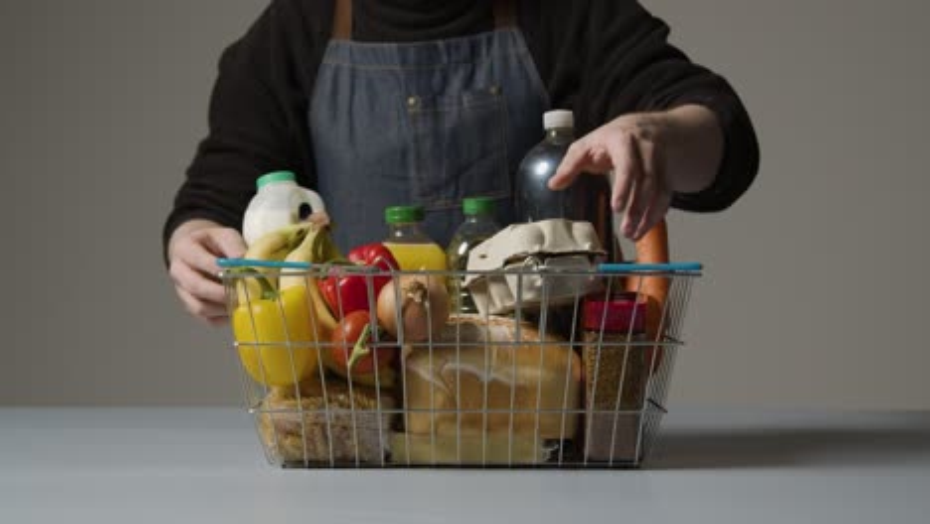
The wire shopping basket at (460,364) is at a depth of 205 cm.
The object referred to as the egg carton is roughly 13 cm long.
